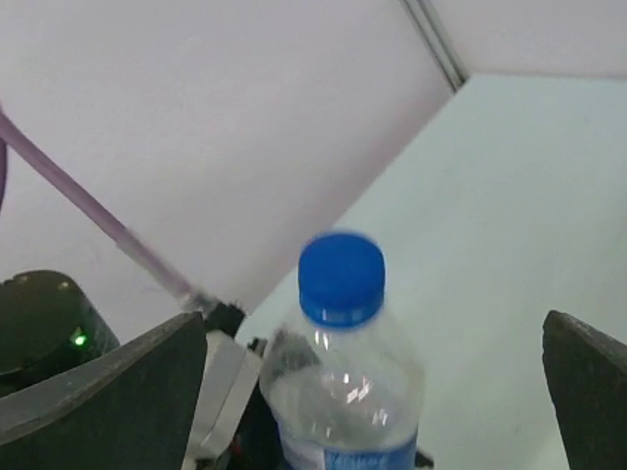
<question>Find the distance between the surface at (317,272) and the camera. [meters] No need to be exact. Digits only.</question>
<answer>0.20</answer>
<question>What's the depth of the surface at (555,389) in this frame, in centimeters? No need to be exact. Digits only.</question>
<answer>13</answer>
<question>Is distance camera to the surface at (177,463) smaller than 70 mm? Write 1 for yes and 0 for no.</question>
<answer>0</answer>
